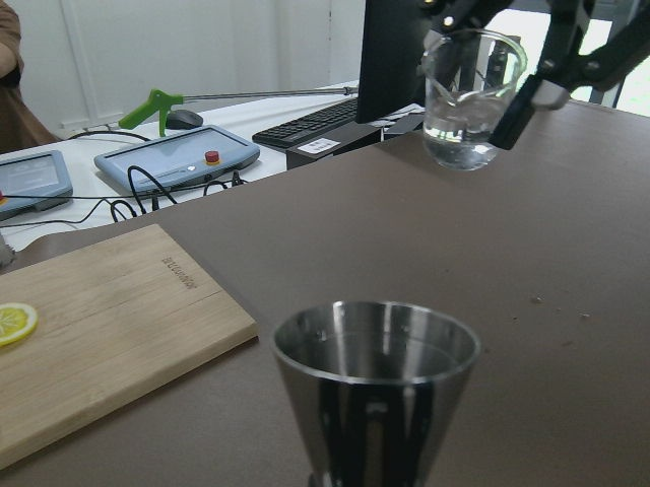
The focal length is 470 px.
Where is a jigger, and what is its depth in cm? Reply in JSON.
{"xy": [376, 372], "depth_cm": 16.0}
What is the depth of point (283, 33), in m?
2.419
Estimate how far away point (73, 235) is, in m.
0.586
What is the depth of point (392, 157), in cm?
81.9
